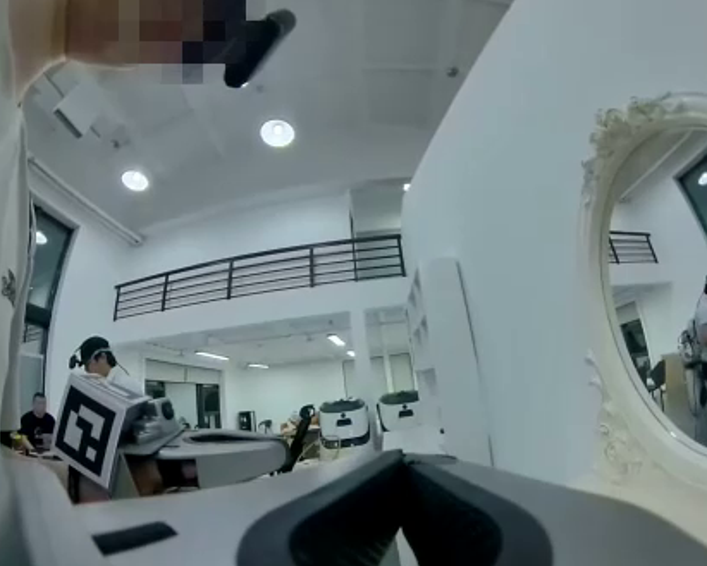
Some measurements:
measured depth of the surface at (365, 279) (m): 4.1
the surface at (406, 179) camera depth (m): 4.8
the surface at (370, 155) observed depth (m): 4.7
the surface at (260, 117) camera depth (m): 4.2
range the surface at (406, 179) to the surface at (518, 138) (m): 4.3
